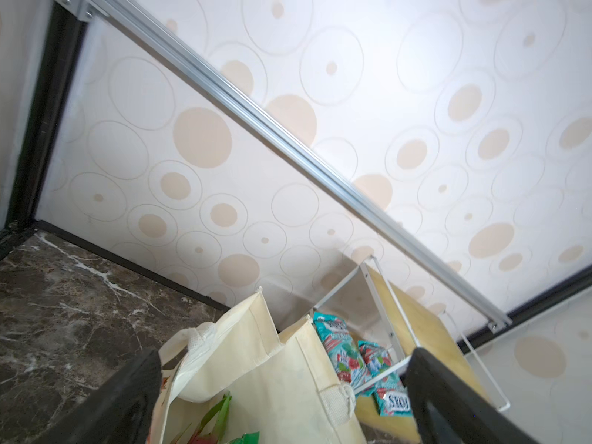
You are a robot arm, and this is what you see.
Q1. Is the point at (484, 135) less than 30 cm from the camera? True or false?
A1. False

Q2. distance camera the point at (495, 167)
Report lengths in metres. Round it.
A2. Around 0.54 m

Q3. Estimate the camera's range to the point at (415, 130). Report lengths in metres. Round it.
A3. Around 0.48 m

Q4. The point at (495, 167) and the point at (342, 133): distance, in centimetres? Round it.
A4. Around 34 cm

